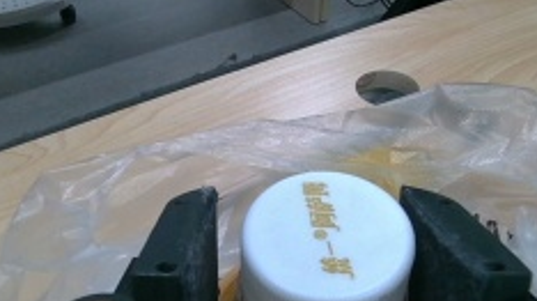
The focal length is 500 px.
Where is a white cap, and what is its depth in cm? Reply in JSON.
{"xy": [327, 242], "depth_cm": 8.3}
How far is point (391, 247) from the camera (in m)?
0.083
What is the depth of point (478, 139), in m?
0.237
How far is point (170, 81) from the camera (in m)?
1.470
